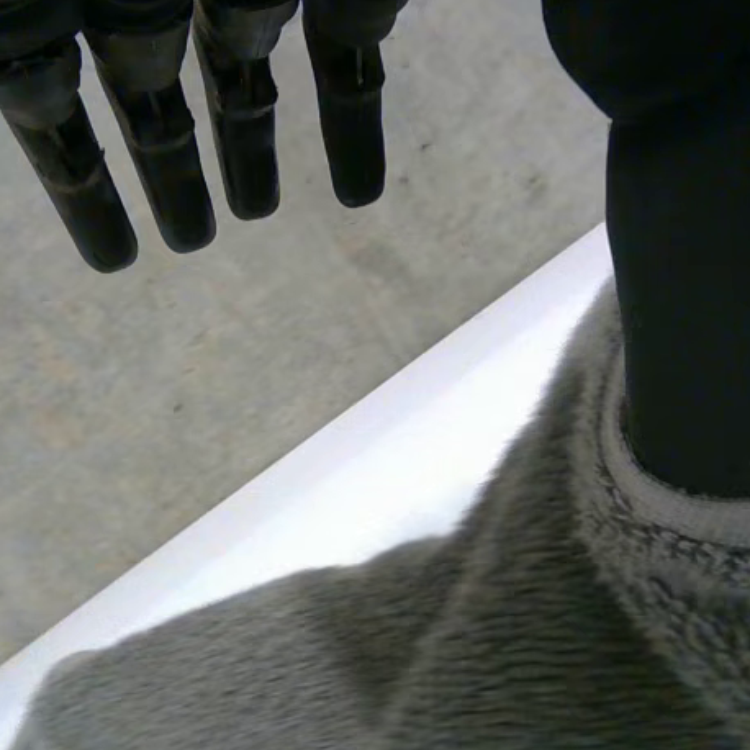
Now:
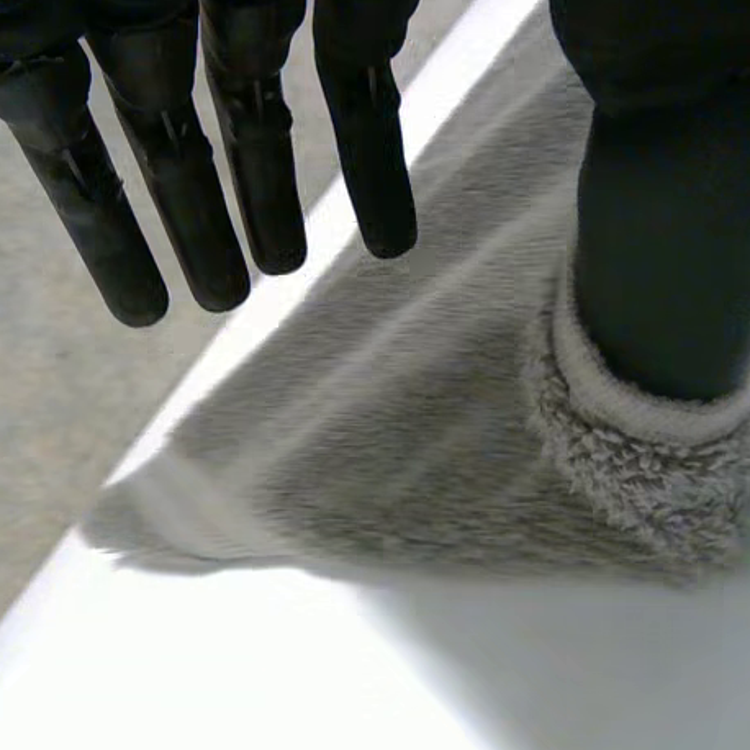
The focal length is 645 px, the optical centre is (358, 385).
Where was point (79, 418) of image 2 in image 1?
[174, 468]
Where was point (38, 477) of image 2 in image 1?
[123, 510]
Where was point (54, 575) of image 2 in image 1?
[104, 608]
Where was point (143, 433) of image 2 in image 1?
[226, 498]
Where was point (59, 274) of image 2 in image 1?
[197, 334]
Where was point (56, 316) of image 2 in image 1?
[182, 372]
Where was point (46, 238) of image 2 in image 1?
[195, 300]
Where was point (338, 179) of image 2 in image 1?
hidden
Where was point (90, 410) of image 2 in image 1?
[186, 463]
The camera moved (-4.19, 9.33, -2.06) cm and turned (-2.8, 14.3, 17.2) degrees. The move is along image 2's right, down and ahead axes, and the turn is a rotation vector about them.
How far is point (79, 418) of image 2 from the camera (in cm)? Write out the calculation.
In image 1: (174, 468)
Lens distortion: small
Corrected for the turn = (174, 468) rotated by (2.8, -14.3, -17.2) degrees = (20, 525)
Parallax in y = 525 - 418 = 107 px
Pixels from centre = 525 - 385 = 140 px
Depth = (focal length * move down - pixels from centre * move ahead) / parallax = (645 * 9.33 - 140 * (-2.06)) / 107 = (6017.85 - (-288.4)) / 107 = 6306.25 / 107 = 58.9 cm
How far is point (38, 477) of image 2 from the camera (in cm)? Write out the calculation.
In image 1: (123, 510)
Lens distortion: small
Corrected for the turn = (123, 510) rotated by (2.8, -14.3, -17.2) degrees = (-24, 588)
Parallax in y = 588 - 477 = 111 px
Pixels from centre = 588 - 385 = 203 px
Depth = (focal length * move down - pixels from centre * move ahead) / parallax = (645 * 9.33 - 203 * (-2.06)) / 111 = (6017.85 - (-418.18)) / 111 = 6436.03 / 111 = 58.0 cm
